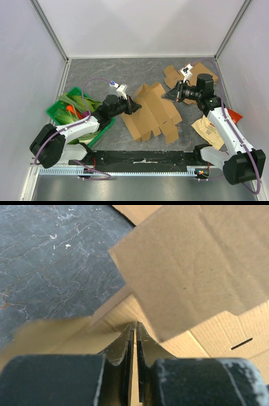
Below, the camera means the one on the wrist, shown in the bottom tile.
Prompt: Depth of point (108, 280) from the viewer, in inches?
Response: 12.3in

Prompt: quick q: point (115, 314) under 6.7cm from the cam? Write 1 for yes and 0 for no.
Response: 0

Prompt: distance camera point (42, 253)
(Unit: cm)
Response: 25.0cm

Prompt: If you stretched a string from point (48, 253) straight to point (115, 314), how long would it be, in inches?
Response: 7.4in

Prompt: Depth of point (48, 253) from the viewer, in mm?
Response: 254mm

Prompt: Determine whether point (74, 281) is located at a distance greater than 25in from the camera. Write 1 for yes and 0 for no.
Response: 0

